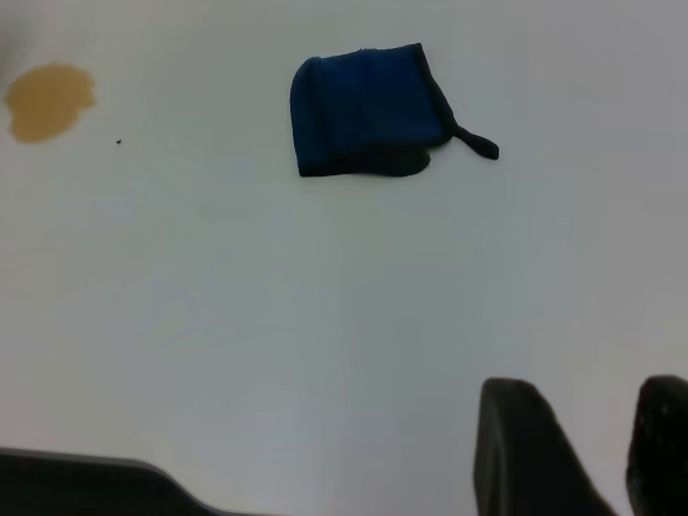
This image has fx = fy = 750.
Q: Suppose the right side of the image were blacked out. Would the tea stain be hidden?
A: no
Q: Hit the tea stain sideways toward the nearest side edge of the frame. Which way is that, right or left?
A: left
